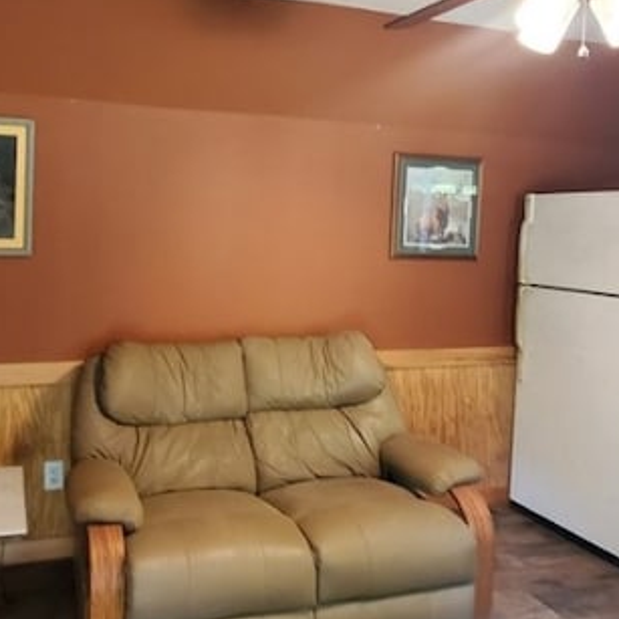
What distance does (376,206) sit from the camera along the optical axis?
3559 mm

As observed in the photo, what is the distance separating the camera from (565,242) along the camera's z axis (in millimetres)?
3590

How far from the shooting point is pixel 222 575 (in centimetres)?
223

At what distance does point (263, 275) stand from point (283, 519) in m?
1.23

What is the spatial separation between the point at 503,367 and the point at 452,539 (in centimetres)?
161

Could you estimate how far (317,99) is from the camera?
324 cm

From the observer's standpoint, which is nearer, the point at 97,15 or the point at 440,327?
the point at 97,15

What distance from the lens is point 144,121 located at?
297cm

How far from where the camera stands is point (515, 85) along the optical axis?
3556 millimetres

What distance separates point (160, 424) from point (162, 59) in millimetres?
1502

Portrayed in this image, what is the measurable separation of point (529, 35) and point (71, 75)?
1.79 meters

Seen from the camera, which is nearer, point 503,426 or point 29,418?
point 29,418

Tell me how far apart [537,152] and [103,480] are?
287cm

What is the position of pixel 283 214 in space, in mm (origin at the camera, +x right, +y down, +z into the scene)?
(-138, -462, 3339)

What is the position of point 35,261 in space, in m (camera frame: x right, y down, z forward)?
(-1.18, -0.21, 2.86)

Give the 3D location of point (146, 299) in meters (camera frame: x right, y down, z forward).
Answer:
(-0.75, -0.05, 3.09)

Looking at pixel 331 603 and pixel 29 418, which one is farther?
pixel 29 418

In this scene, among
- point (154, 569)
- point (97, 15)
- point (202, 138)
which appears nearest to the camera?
point (154, 569)

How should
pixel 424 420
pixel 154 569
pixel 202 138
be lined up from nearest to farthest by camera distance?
pixel 154 569
pixel 202 138
pixel 424 420

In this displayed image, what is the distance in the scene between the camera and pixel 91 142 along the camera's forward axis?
2878mm

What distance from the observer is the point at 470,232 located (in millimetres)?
3819

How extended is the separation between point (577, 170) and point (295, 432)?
89.5 inches

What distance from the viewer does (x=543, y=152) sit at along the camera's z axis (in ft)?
12.9
